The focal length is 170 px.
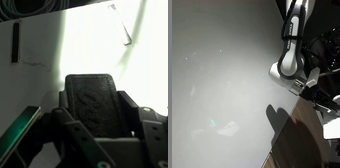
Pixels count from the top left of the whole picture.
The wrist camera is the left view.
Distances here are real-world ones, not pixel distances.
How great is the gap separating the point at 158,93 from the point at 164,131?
0.371 feet

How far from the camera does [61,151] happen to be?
4.31 inches

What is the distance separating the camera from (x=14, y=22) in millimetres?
229

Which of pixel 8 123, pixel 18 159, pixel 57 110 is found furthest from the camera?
pixel 8 123

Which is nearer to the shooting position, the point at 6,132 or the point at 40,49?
the point at 6,132

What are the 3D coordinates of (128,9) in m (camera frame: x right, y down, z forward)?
(0.058, -0.097, 0.232)

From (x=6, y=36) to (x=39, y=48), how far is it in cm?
5.1

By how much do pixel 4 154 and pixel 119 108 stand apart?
106 mm

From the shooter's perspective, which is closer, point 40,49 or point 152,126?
point 152,126

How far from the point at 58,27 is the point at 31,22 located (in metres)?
0.038

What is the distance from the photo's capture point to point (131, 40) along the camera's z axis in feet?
0.730

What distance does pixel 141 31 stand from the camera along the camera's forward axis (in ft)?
0.738

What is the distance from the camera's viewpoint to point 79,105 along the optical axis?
0.140 metres

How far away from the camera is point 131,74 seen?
0.696 ft

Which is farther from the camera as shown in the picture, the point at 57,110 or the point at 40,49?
the point at 40,49

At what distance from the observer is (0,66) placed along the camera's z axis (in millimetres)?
219

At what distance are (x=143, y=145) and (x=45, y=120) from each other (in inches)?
2.45

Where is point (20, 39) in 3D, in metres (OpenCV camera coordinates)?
(-0.086, -0.061, 0.226)

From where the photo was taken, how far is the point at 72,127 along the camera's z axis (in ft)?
0.315

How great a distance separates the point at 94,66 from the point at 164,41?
8.9cm

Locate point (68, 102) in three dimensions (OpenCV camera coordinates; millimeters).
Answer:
(-13, 16, 144)

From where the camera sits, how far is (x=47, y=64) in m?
0.217

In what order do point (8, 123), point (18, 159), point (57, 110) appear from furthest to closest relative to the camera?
point (8, 123)
point (57, 110)
point (18, 159)
